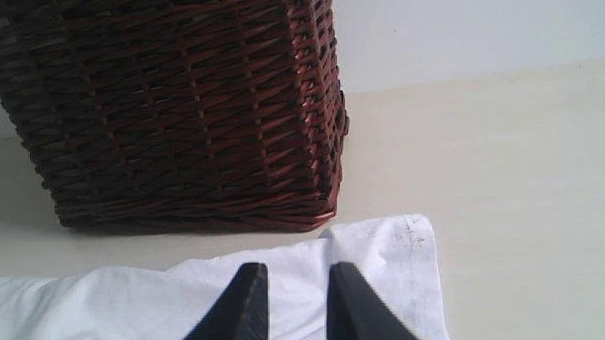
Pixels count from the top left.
In the pointing direction, the distance still to close between the jaws and the basket located at (161, 74) is 27.0 cm.
The arm's lateral step to align the jaws with the basket located at (161, 74) is 9.9 cm to the left.
